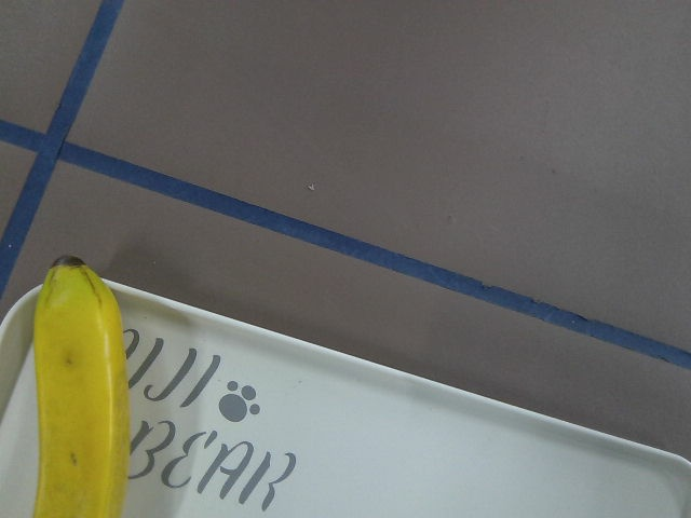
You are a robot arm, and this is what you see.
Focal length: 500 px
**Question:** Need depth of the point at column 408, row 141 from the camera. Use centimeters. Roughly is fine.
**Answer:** 28 centimeters

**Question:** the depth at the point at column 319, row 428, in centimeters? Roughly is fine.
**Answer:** 25 centimeters

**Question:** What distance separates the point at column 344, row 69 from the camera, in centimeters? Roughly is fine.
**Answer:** 28 centimeters

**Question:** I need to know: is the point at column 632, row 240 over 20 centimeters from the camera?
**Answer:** yes

